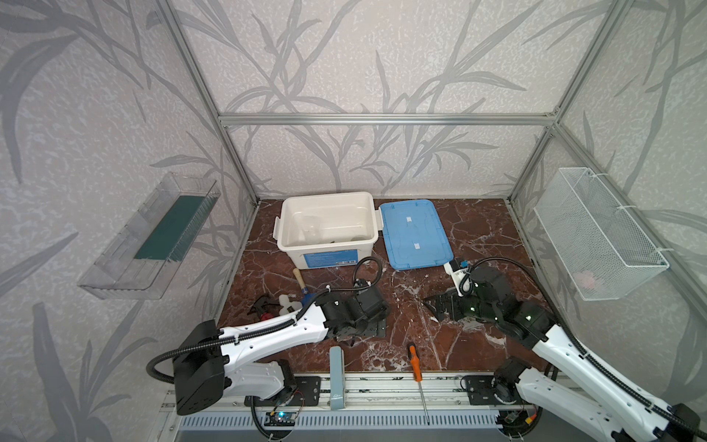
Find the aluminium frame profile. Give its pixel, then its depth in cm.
(228, 119), 95.7 cm
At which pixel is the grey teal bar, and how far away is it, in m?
(337, 354), 0.761 m
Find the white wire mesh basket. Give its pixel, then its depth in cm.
(612, 258), 62.4 cm
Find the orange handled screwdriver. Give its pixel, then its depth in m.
(413, 352), 0.793 m
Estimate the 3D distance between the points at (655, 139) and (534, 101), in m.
0.38
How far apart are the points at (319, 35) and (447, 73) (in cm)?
41.2
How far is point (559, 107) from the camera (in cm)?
93.3
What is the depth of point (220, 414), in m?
0.72
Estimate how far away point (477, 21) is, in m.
0.77
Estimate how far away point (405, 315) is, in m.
0.90
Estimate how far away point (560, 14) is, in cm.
75.5
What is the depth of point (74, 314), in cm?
52.4
